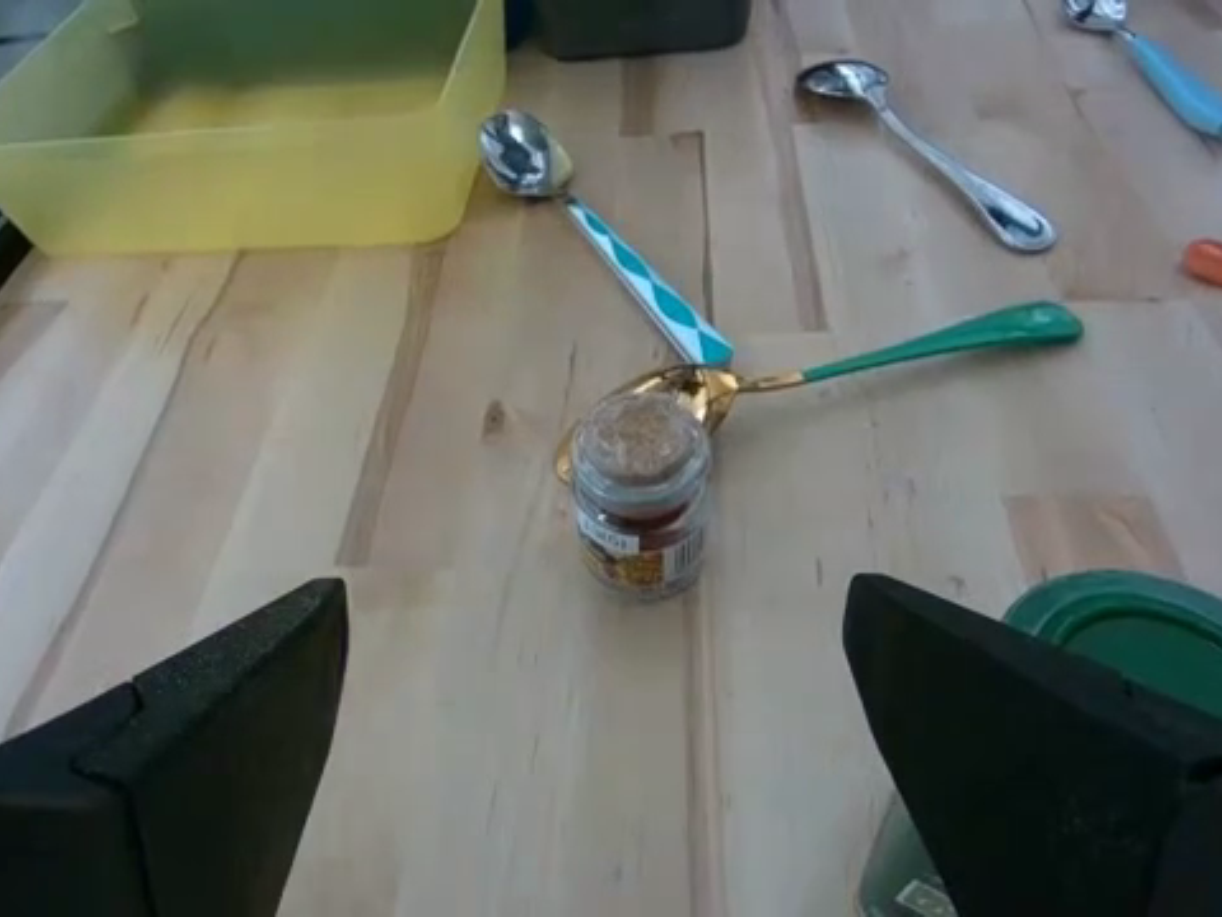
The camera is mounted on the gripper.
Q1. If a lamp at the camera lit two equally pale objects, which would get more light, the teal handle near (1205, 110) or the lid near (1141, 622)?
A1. the lid

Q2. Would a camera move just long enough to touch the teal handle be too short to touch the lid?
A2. no

